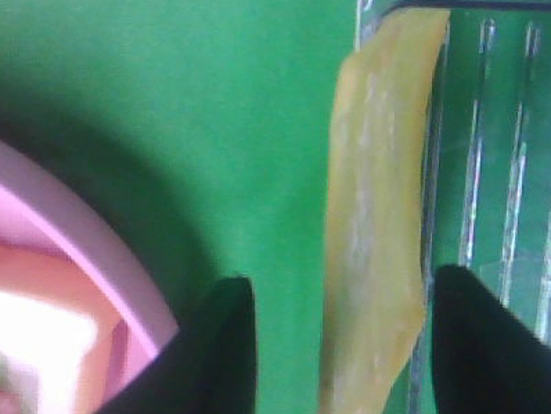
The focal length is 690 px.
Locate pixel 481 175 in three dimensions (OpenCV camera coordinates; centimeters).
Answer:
(5.5, -0.8, 18.2)

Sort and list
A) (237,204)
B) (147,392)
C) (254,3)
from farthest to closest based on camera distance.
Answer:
(237,204)
(254,3)
(147,392)

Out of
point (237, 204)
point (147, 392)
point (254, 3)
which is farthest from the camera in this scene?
point (237, 204)

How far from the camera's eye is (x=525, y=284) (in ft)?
0.62

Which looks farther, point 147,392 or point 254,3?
point 254,3

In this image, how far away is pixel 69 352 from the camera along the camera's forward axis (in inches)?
7.79

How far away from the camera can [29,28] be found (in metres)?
0.19

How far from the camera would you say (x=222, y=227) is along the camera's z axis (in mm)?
201

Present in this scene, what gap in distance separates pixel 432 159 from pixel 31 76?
0.11 m

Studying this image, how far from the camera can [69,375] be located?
0.20m

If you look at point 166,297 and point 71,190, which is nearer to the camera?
point 71,190

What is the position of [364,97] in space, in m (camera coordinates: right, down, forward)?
(0.016, -0.019, 0.118)

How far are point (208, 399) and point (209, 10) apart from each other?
119 millimetres

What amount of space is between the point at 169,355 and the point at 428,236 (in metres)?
0.11

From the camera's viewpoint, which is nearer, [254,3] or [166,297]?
[254,3]

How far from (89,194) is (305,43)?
3.04 inches

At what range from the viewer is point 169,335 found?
0.600 feet

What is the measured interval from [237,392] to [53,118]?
12.1 centimetres

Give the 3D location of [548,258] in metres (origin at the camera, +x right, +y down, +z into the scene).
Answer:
(0.075, 0.014, 0.186)

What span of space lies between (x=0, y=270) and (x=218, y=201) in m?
0.06

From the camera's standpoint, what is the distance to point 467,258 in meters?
0.19

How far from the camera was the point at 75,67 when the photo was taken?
19.2cm

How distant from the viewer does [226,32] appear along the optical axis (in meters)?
0.18
